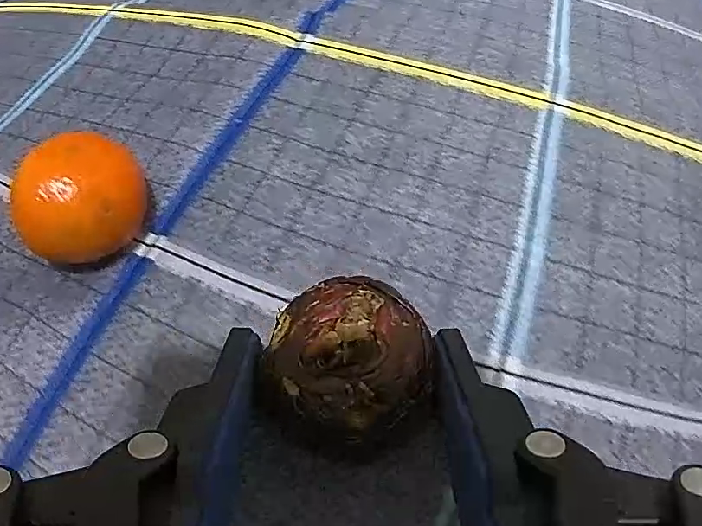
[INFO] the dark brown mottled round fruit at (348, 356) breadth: 37 mm
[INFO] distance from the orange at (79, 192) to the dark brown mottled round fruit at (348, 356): 82 mm
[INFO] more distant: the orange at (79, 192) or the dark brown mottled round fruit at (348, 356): the orange
